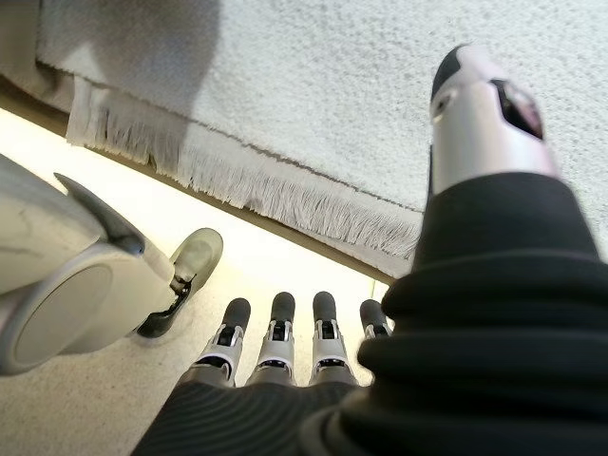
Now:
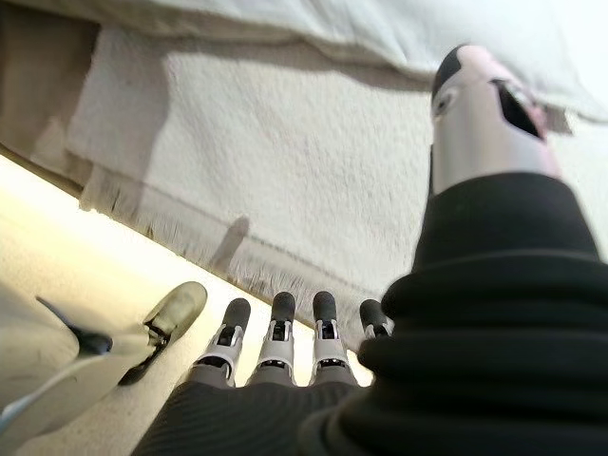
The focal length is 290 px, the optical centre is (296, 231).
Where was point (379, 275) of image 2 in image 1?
[418, 185]
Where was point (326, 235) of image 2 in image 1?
[353, 140]
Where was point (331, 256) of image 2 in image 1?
[359, 167]
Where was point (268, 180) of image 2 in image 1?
[279, 75]
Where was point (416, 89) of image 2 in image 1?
out of view
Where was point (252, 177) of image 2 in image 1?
[259, 72]
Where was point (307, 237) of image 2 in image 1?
[331, 144]
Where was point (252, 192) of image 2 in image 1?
[261, 92]
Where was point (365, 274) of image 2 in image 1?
[400, 184]
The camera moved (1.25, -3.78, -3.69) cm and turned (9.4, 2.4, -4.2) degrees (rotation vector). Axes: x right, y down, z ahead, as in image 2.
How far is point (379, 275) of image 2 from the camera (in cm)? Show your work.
Same point in image 1: (418, 185)
Lens distortion: small
Without the rotation = (418, 185) rotated by (-9.4, -2.4, 4.2) degrees = (404, 242)
Disparity in y = 242 - 275 = -33 px
Pixels from centre = 242 - 231 = 11 px
Depth = (focal length * move down - pixels from centre * move ahead) / disparity = (290 * (-3.78) - 11 * (-3.69)) / (-33) = (-1096.2 - (-40.59)) / (-33) = -1055.61 / (-33) = 32.0 cm
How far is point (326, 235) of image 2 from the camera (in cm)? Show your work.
Same point in image 1: (353, 140)
Lens distortion: small
Without the rotation = (353, 140) rotated by (-9.4, -2.4, 4.2) degrees = (343, 194)
Disparity in y = 194 - 235 = -41 px
Pixels from centre = 194 - 231 = -37 px
Depth = (focal length * move down - pixels from centre * move ahead) / disparity = (290 * (-3.78) - (-37) * (-3.69)) / (-41) = (-1096.2 - 136.53) / (-41) = -1232.73 / (-41) = 30.1 cm
